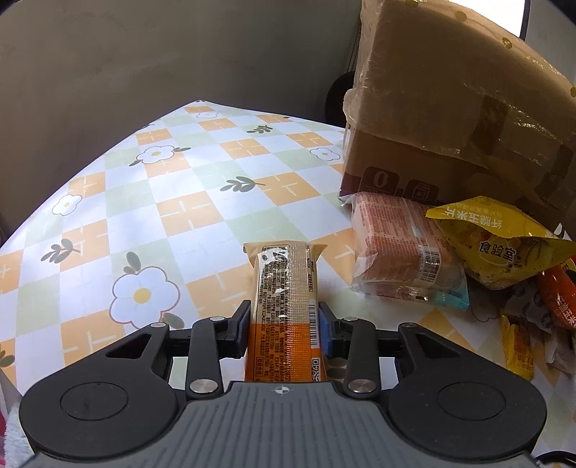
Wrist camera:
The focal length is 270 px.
**Question:** Next: the narrow orange-and-beige biscuit pack at (286, 306) or the pink wafer pack at (403, 256), which is closer to the camera? Answer in a sentence.
**Answer:** The nearer to the camera, of the narrow orange-and-beige biscuit pack at (286, 306) and the pink wafer pack at (403, 256), is the narrow orange-and-beige biscuit pack.

**Question:** How far does the camera sit from the yellow corn-snack bag at (500, 245), in cm? Answer in a sentence.
**Answer:** The distance between the lens and the yellow corn-snack bag at (500, 245) is 15.0 centimetres.

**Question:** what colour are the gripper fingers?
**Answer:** The gripper fingers are black.

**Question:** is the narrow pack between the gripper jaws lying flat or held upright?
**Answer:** held upright

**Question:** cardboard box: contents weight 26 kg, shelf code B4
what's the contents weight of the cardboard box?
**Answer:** 26 kg

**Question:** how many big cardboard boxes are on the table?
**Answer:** one

